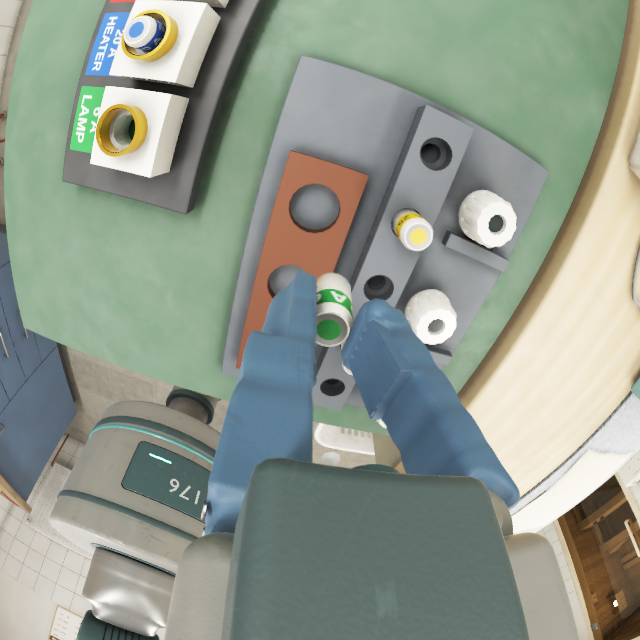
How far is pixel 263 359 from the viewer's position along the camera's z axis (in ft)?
0.274

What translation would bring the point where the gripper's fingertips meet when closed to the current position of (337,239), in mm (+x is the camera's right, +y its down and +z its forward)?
(18, -53, 80)

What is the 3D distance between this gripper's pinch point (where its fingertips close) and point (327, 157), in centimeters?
12.4

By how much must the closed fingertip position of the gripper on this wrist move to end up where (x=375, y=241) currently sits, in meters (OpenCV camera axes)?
(0.045, -0.050, 0.069)

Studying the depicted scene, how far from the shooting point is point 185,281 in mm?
272

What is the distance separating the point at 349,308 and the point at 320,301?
1.4cm

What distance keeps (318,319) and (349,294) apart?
0.095 feet

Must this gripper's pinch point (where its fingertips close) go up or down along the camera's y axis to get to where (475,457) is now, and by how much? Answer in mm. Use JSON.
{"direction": "down", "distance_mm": 46}

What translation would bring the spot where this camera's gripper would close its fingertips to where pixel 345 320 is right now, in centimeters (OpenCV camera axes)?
(1.6, 0.7, -1.4)

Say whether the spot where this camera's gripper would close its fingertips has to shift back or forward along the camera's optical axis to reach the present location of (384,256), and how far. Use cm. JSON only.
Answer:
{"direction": "forward", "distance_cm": 7.5}

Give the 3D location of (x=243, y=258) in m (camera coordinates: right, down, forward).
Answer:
(-0.063, -0.050, 0.250)

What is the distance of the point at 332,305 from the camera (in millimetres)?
137

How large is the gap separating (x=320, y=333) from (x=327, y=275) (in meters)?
0.038

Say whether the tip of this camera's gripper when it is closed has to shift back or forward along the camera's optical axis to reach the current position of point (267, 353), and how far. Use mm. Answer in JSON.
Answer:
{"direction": "back", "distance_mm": 65}

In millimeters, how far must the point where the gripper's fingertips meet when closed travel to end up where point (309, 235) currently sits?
97

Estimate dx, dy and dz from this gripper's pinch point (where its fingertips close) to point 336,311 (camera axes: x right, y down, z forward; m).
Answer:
(0.012, 0.003, -0.015)

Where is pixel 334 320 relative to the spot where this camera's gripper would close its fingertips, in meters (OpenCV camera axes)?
(0.012, 0.007, -0.013)

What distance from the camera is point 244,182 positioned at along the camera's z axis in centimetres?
22.6

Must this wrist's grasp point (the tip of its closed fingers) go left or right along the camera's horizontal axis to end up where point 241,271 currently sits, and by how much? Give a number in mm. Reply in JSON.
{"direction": "left", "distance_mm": 60}

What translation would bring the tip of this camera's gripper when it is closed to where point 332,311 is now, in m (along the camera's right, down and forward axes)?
(0.011, 0.003, -0.015)
